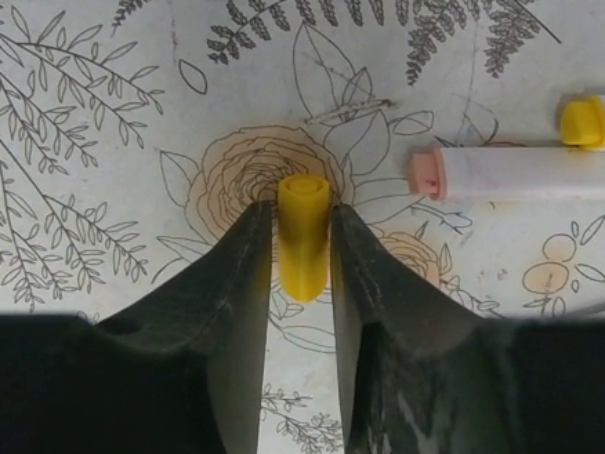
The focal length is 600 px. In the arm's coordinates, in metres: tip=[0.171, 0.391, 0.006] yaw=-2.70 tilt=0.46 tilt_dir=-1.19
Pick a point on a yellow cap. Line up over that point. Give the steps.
Yellow cap: pixel (304, 189)
Going straight down, the gripper lands at: (300, 214)
Error right in the picture ≈ 0.001 m
Error up in the picture ≈ 0.009 m
Picture right, in the arm's axes = (cos(yaw), sin(yaw)) = (cos(-2.70), sin(-2.70)) = (-0.904, -0.427)
Picture up, in the arm's axes = (-sin(yaw), cos(yaw)) = (0.427, -0.904)
Move = error right × picture right + error up × picture up = 0.001 × (-0.904, -0.427) + 0.009 × (0.427, -0.904) = (0.003, -0.009) m
Goal = tip + move = (0.171, 0.391) + (0.003, -0.009) = (0.174, 0.382) m
Distance to move = √(0.003² + (-0.009)²) = 0.009 m
Lined up before the move (within 0.02 m)? 0.009 < 0.02, so yes
